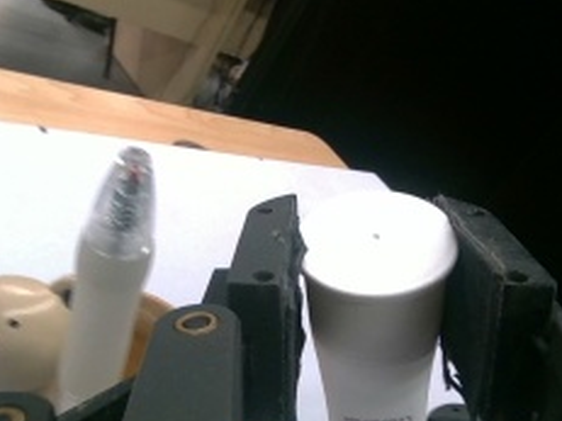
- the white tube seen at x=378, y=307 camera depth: 90 millimetres
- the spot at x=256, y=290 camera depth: 78 millimetres
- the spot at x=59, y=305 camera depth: 118 millimetres
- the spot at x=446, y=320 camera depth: 98 millimetres
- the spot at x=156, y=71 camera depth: 1953 millimetres
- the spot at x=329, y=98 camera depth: 1402 millimetres
